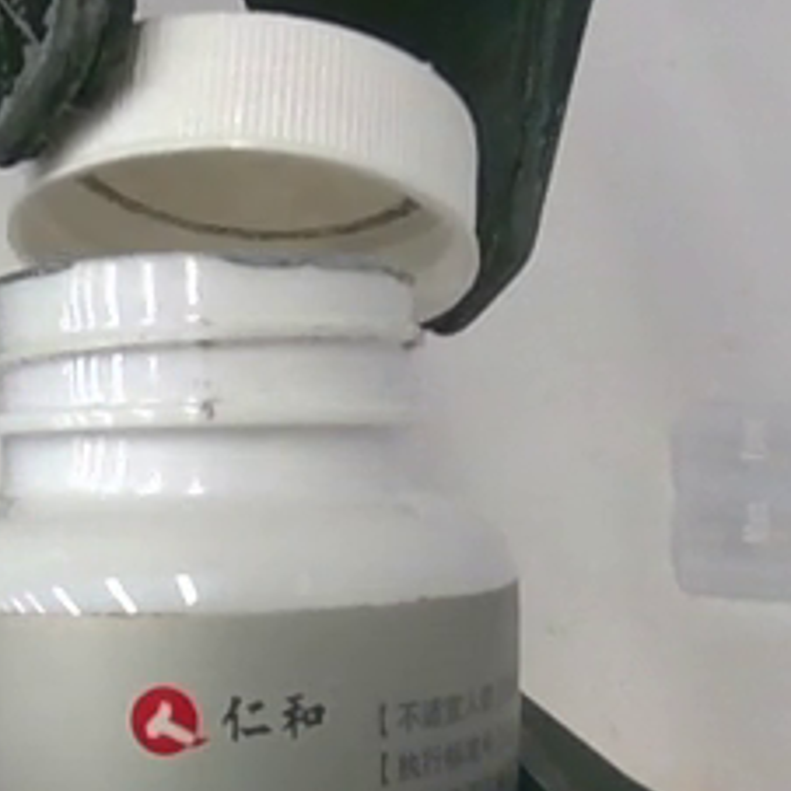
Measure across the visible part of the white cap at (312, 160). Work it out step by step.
True size ≈ 3.2 cm
Edge pixels: (74, 126), (472, 183)
Size in pixels = √((472 − 74)² + (183 − 126)²) = 402 px
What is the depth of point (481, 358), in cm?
45.6
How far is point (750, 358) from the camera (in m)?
0.443
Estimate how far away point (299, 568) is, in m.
0.092
